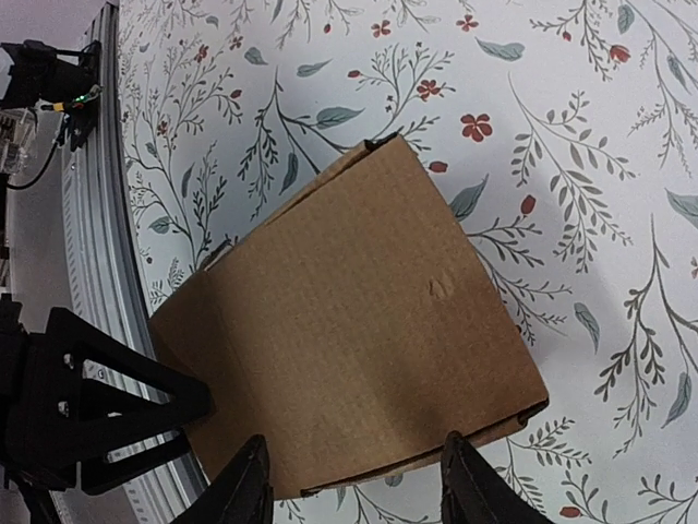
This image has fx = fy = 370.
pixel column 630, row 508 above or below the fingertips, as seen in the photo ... below
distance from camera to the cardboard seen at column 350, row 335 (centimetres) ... 12.3
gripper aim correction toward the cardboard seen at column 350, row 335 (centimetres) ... 0.1 left, then 1.2 up
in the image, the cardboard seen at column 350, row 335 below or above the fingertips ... above
